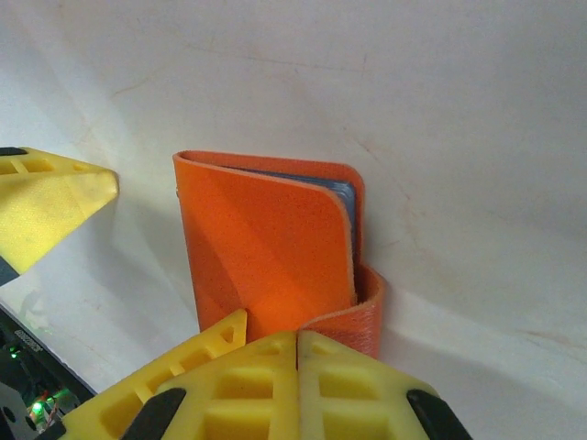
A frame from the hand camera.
In the tool frame, the up-or-down offset from the tool line to the orange card holder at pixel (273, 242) is 2 cm up.
The photo places the orange card holder at a depth of 11 cm.
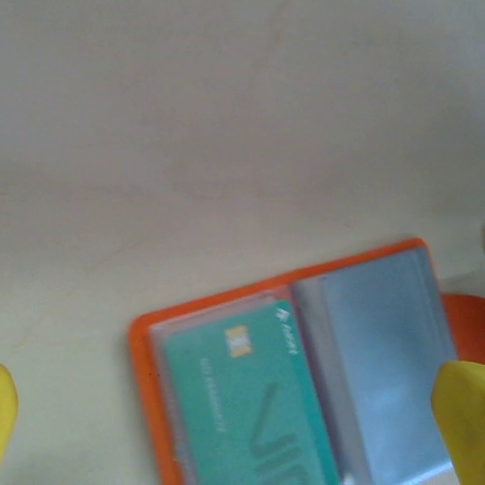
In the tool frame, the up-or-down offset from the tool line to the teal credit card is 6 cm down.
The photo places the teal credit card at a depth of 16 cm.
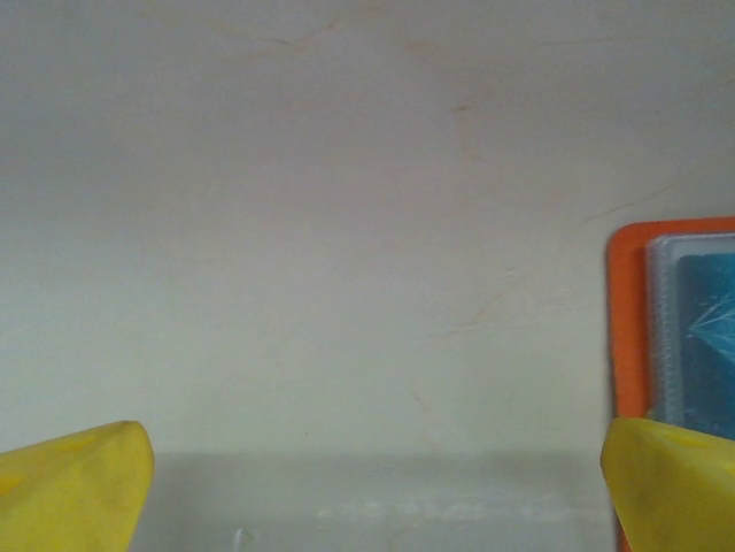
In the tool frame, the up-or-down offset from the tool line to the pocketed card is 2 cm up.
The photo places the pocketed card at a depth of 12 cm.
